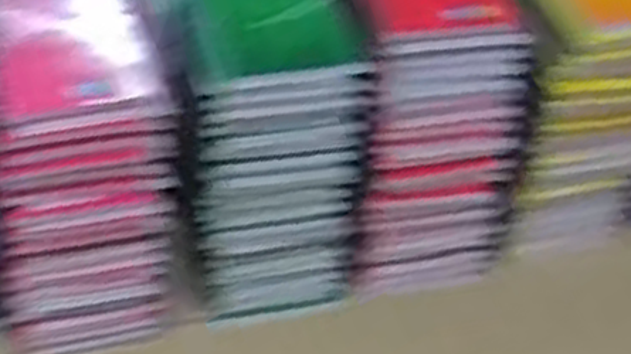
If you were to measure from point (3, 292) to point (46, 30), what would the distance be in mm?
167

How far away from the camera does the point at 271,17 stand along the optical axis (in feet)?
2.348

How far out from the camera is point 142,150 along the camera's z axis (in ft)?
2.120

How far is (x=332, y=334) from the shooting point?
0.845 meters

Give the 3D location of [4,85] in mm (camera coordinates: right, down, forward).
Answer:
(-178, -52, 645)

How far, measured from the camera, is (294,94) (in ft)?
2.206

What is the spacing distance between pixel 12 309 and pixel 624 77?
0.427 meters

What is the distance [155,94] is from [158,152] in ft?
0.111

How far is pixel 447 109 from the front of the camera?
73.5 cm

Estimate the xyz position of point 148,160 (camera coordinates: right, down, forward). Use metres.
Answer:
(-0.096, -0.009, 0.651)

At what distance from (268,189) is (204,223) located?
0.050 meters

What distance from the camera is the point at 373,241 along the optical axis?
0.787 metres

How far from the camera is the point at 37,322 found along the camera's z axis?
728mm

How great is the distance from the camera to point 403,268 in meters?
0.819

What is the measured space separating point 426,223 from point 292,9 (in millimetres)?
186

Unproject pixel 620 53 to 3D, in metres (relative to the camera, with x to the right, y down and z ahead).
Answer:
(0.199, -0.081, 0.746)

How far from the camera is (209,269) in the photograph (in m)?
0.771
